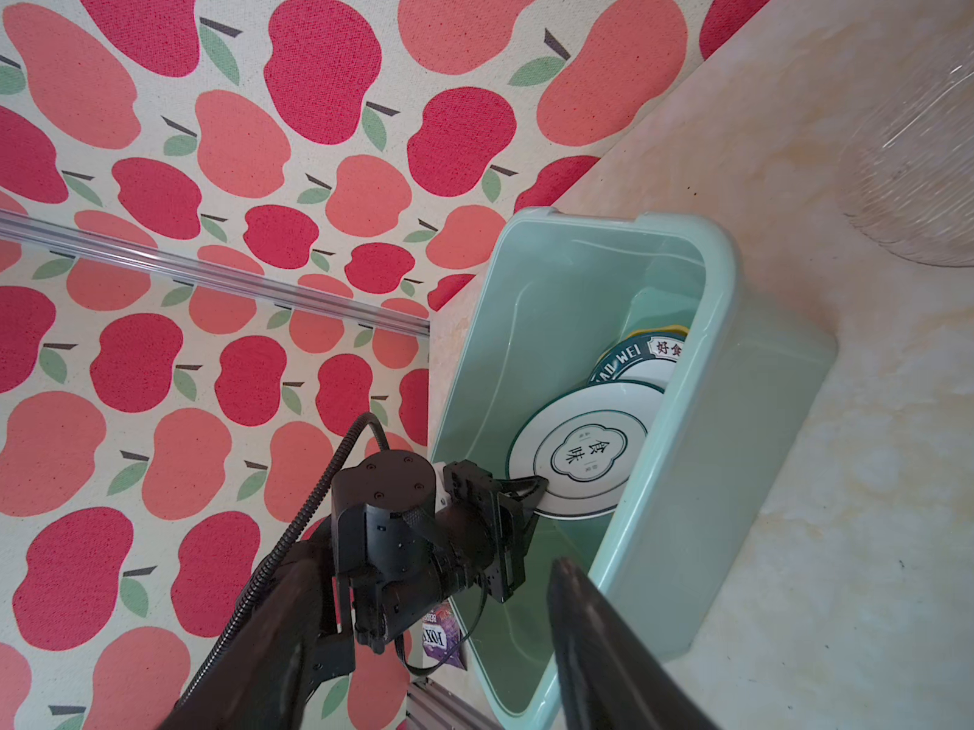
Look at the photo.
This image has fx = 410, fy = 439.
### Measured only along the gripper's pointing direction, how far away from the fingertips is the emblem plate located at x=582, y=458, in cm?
29.2 centimeters.

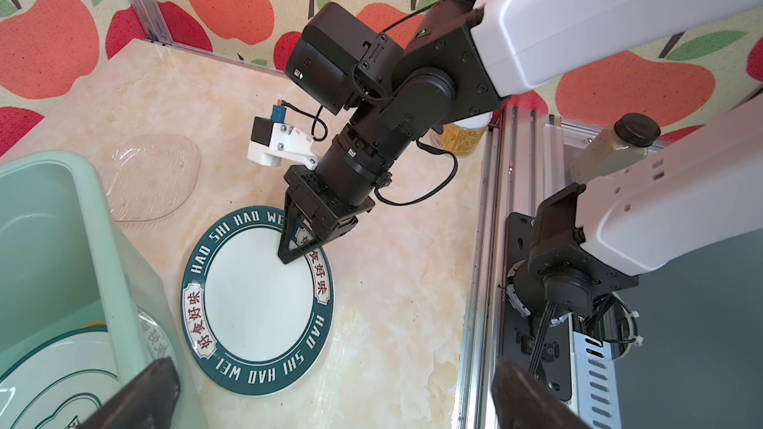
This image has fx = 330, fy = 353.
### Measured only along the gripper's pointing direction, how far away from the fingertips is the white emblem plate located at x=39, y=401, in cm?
13.1 centimeters.

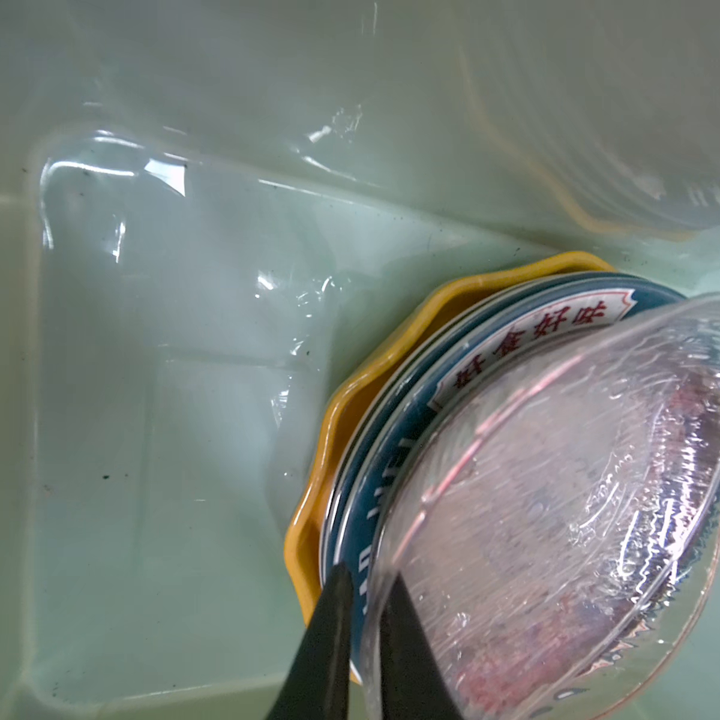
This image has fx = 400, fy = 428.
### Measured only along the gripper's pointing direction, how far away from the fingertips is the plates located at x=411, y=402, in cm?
3.8 centimeters.

